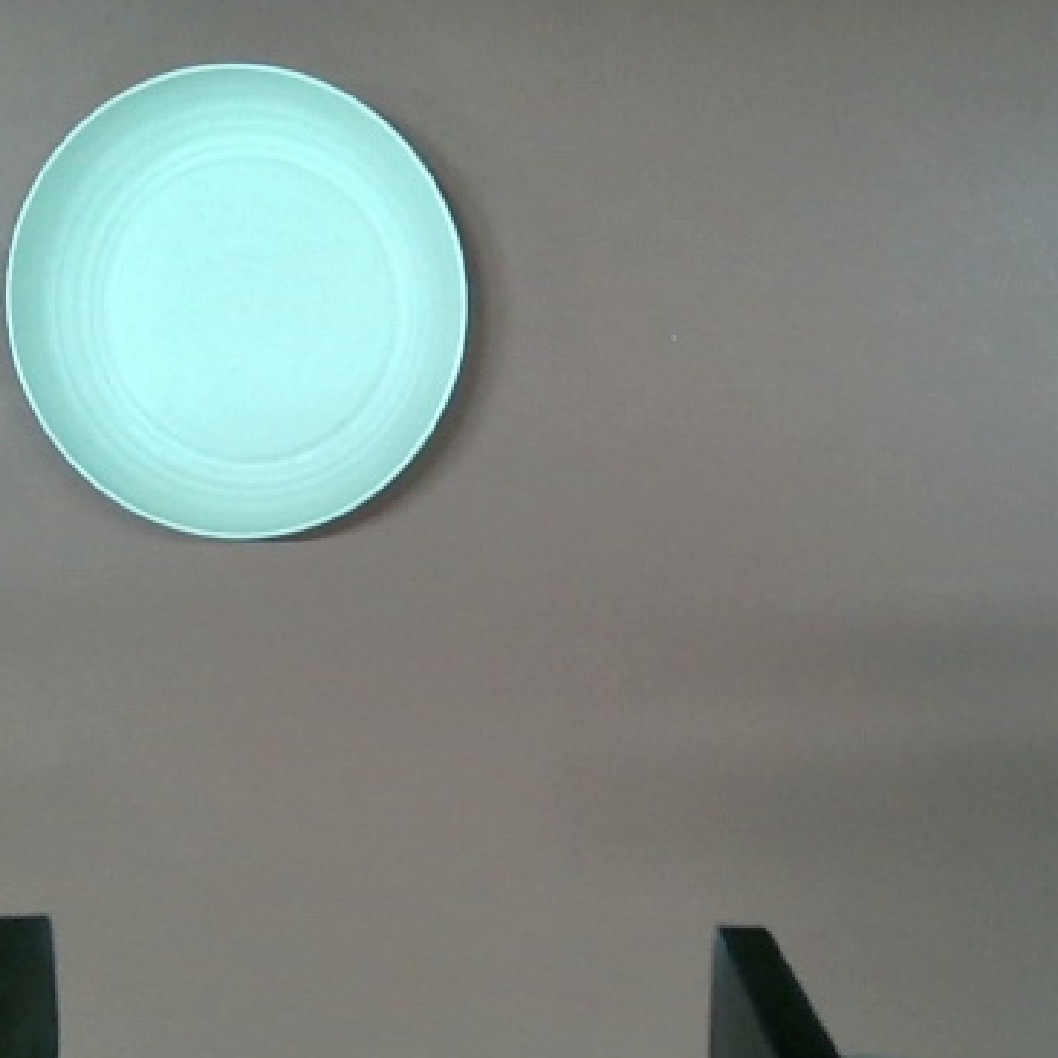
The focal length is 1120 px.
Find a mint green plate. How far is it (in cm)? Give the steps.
Position in the image: (238, 302)
Edge pixels: (237, 65), (237, 536)
Apparent size = 536 − 65 = 471 px
True size ≈ 22.7 cm
Depth = focal length × true size ÷ apparent size = 1120 × 22.7 ÷ 471 = 54.0 cm
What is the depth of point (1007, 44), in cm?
53.0
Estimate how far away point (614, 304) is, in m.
0.554
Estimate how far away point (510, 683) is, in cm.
57.6
